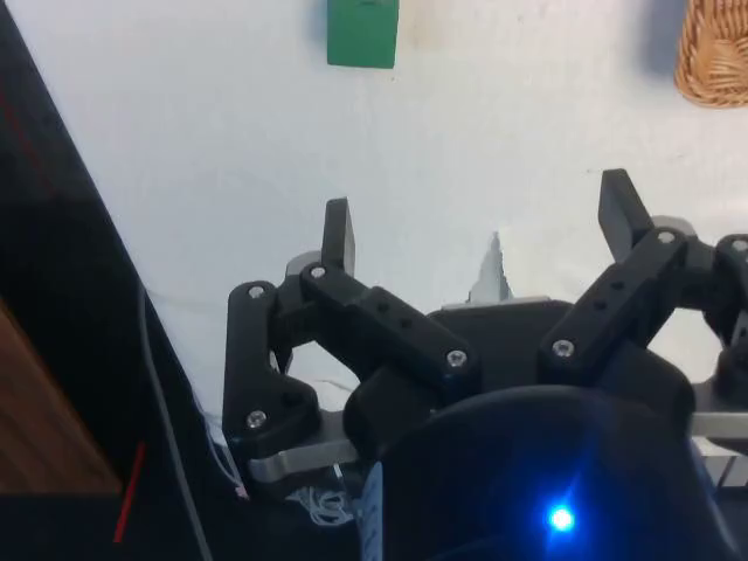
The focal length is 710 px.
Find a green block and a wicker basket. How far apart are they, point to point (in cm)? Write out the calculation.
Green block: at (361, 34), depth ≈ 50.2 cm
Wicker basket: at (713, 71), depth ≈ 52.5 cm
Difference across the image ≈ 25.8 cm
Depth difference = 52.5 - 50.2 = 2.3 cm
Total distance = sqrt(difference across the image^2 + depth difference^2) = sqrt(25.8^2 + 2.3^2) = 25.9 cm
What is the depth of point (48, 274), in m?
1.569
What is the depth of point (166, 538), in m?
1.178
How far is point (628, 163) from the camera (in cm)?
63.3
